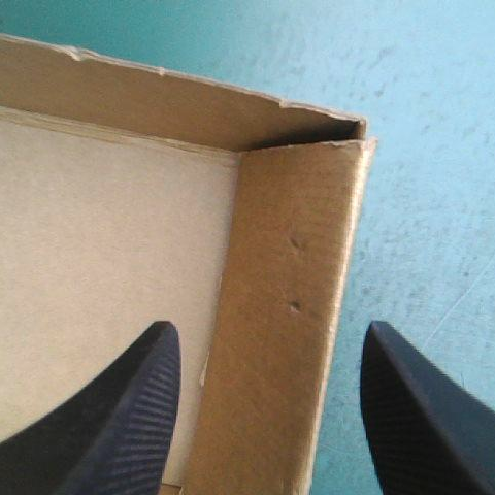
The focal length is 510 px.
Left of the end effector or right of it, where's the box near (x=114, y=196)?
left
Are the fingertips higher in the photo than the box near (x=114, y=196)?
no
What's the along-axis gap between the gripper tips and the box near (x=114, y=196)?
15.5cm
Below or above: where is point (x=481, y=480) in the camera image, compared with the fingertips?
below
